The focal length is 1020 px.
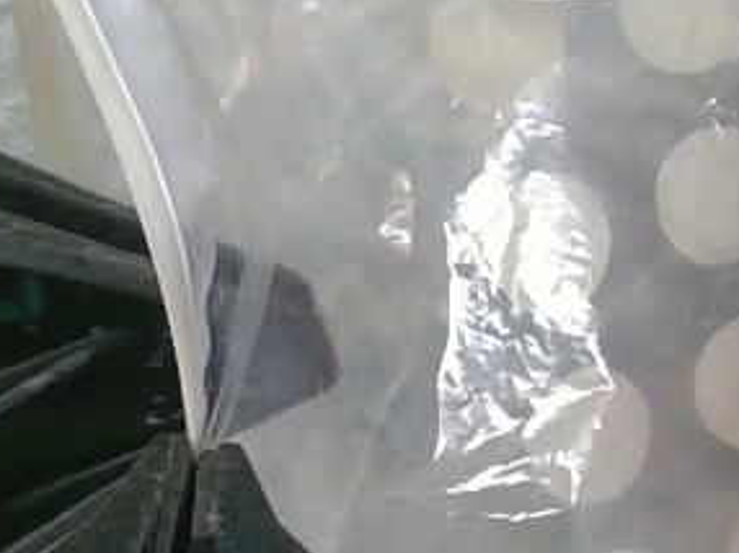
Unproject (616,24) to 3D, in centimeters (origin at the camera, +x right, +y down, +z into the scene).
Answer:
(5.8, -6.0, 25.5)

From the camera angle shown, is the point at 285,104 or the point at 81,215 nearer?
the point at 81,215

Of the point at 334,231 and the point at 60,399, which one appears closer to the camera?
the point at 60,399

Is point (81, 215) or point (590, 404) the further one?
point (590, 404)

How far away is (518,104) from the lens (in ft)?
0.844

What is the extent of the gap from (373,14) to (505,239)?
76 mm

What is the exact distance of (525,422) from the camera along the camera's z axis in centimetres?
23.5

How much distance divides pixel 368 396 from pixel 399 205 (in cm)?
4.9

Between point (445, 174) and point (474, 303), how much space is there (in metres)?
0.035

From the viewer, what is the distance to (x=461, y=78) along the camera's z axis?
0.265m

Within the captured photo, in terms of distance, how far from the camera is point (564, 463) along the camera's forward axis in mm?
232

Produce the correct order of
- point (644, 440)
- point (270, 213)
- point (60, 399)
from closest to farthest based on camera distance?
point (60, 399)
point (644, 440)
point (270, 213)

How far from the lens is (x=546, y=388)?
235 mm

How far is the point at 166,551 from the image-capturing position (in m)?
0.098

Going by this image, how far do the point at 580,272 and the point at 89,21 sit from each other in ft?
0.455

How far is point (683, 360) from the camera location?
0.762ft

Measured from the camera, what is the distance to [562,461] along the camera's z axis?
0.761 ft

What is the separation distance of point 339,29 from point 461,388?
10.5 cm

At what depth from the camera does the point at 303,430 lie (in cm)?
23.7

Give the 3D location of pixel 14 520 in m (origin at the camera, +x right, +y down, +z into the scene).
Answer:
(-0.052, 0.036, 0.142)

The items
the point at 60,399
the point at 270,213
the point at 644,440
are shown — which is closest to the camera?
the point at 60,399

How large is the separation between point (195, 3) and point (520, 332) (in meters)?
0.116

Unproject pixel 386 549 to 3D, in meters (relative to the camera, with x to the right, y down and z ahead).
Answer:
(0.004, 0.063, 0.234)
